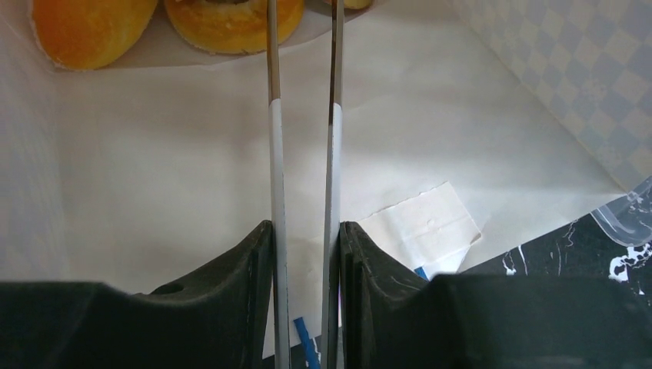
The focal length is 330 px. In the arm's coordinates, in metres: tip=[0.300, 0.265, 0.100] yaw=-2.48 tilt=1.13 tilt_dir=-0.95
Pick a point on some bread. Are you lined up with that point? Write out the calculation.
Bread: at (223, 27)
Spot straight below the gripper: (302, 242)
Gap right in the image ≈ -0.056 m
Gap up in the image ≈ 0.144 m
Image right, in the arm's axes = (cos(yaw), sin(yaw)) = (cos(-2.48), sin(-2.48)) = (-0.789, -0.614)
Image up, in the arm's axes = (-sin(yaw), cos(yaw)) = (0.614, -0.789)
Move = gap right × image right + gap up × image up = -0.056 × (-0.789, -0.614) + 0.144 × (0.614, -0.789) = (0.133, -0.079) m
Target = tip + move = (0.300, 0.265) + (0.133, -0.079) = (0.433, 0.186) m
Distance to move = √(0.133² + (-0.079)²) = 0.155 m
Lined up (within 0.02 m)? 0.155 ≥ 0.02, so no
